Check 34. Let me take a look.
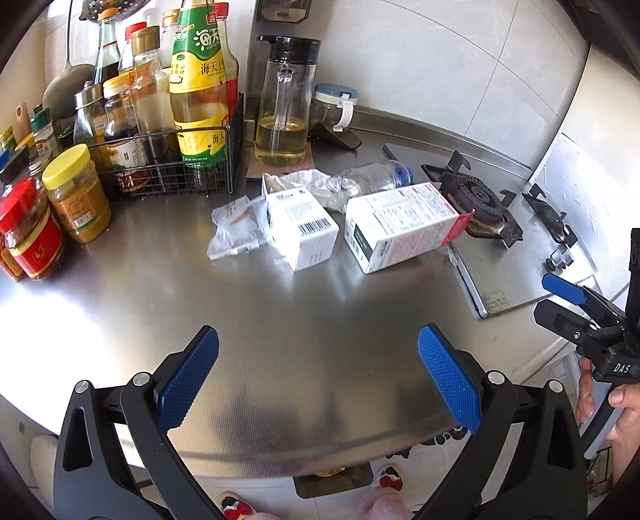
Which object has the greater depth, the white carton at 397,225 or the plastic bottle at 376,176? the plastic bottle
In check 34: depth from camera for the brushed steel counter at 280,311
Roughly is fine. 0.21 meters
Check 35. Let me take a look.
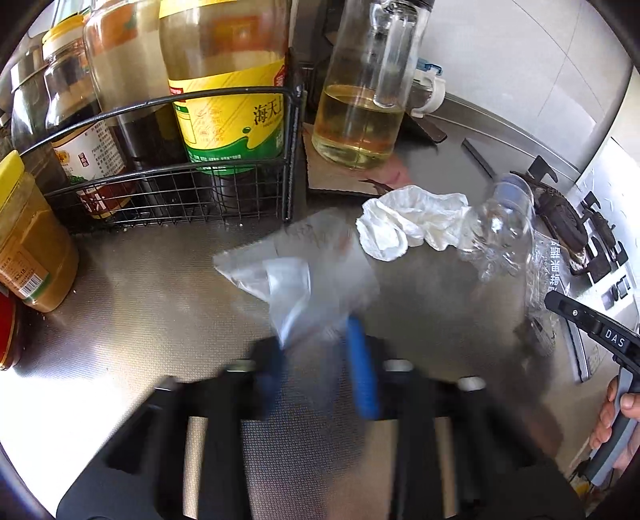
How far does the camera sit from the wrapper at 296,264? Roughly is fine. 0.15 meters
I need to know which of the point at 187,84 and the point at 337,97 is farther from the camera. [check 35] the point at 337,97
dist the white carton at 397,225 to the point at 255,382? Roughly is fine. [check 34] 0.18 meters
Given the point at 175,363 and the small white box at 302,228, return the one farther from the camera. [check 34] the small white box at 302,228
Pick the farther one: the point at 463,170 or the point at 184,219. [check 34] the point at 463,170
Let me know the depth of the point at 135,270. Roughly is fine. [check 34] 0.20 meters
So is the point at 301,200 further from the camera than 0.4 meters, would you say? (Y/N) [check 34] N
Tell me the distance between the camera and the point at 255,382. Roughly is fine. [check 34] 0.17 meters
